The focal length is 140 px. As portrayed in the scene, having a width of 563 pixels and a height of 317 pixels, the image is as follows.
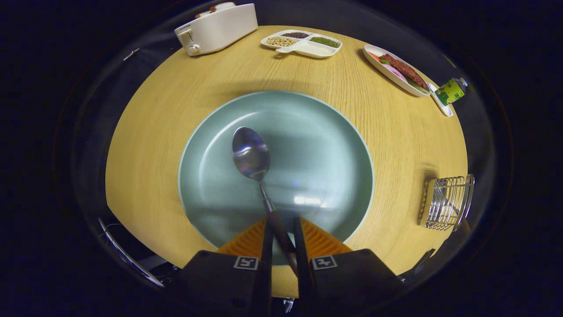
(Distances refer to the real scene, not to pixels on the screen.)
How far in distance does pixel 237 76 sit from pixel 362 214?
0.276 m

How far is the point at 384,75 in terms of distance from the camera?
193 mm

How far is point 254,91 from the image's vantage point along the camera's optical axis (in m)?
0.175

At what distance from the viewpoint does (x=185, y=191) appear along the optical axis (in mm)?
128

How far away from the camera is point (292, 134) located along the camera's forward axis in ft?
0.513

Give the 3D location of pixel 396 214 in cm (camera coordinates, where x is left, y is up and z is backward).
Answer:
(-16.1, -8.3, -15.0)

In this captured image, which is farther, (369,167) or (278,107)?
(278,107)

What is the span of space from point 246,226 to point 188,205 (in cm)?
7.0

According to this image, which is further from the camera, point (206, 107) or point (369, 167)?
point (206, 107)

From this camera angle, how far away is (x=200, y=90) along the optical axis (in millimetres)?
176

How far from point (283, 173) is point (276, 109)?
84 millimetres

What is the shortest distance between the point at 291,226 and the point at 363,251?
0.090 meters

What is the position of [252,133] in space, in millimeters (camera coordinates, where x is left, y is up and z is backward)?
(35, 38, -150)

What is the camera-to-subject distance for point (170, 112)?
17.0 centimetres

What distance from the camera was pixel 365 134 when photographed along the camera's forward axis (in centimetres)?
16.6

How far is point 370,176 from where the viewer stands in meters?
0.134

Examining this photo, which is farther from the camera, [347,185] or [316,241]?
[347,185]

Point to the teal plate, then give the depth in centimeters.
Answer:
(325, 132), 15.5 centimeters

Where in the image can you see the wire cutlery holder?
(448,202)
